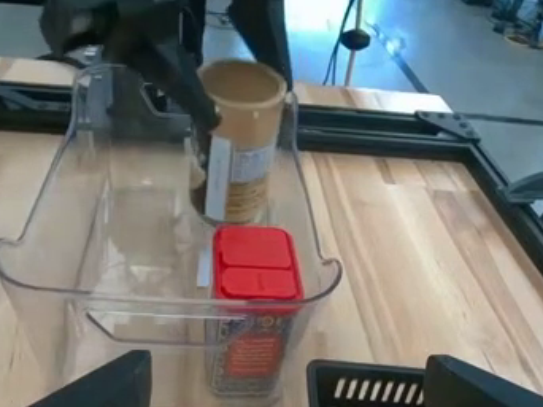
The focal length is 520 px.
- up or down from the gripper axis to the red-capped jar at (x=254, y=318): down
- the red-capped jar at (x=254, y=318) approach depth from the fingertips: 5.1in
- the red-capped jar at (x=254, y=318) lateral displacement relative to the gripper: left by 0.3in
